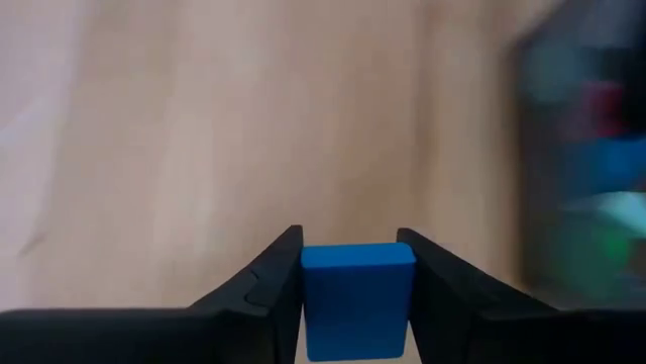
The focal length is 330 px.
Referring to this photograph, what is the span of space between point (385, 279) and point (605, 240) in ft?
0.540

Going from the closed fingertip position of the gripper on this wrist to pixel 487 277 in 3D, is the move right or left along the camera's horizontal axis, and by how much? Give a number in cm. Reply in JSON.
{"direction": "right", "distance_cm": 2.4}

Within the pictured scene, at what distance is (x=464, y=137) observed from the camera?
19.5 centimetres

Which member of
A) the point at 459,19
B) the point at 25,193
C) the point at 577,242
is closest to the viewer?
the point at 25,193

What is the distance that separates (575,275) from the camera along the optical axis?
0.178 meters

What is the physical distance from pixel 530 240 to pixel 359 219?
106 millimetres

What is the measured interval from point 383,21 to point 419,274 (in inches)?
6.42

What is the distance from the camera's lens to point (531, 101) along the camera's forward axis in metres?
0.202

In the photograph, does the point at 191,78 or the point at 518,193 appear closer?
the point at 191,78

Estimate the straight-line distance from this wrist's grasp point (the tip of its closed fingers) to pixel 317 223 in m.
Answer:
0.066

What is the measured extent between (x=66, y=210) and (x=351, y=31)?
17.5cm

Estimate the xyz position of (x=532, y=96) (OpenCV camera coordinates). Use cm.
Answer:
(12.9, -5.5, 20.2)

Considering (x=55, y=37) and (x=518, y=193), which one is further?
(x=518, y=193)

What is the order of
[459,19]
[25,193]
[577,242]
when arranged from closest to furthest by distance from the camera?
[25,193] < [577,242] < [459,19]

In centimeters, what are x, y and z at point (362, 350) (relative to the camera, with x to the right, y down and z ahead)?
(1.1, 4.7, 9.3)

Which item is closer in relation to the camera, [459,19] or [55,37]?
[55,37]

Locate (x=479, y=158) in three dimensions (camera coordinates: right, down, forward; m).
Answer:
(0.092, -0.016, 0.195)

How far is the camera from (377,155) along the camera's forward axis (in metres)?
0.184

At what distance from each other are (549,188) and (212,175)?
19.2 cm

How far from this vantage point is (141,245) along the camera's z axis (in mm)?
158

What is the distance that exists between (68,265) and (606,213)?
27.6cm

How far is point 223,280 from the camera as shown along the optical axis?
0.532ft

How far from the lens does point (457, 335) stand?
67 mm

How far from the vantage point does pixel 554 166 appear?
0.190 meters

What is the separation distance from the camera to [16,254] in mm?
148

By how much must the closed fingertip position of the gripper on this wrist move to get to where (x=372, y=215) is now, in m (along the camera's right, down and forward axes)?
(0.016, -0.002, 0.070)

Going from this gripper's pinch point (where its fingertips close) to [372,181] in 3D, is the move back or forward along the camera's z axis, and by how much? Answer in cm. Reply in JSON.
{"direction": "forward", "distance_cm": 7.2}
